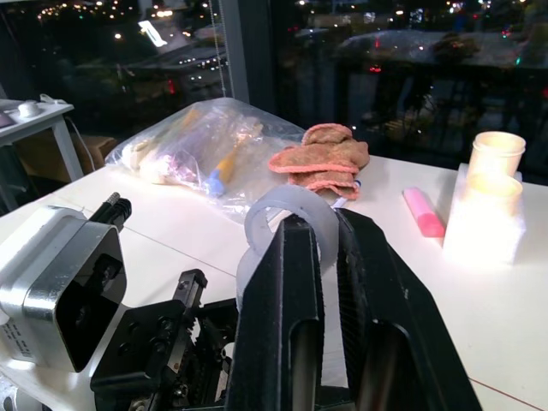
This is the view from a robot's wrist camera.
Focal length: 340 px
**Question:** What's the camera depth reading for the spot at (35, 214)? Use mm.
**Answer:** 123

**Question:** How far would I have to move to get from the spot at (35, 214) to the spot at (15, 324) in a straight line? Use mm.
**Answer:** 40

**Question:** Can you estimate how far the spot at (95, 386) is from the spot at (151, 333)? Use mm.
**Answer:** 26

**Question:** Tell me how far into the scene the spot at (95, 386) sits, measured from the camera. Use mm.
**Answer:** 126

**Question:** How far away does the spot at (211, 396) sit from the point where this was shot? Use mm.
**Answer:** 151

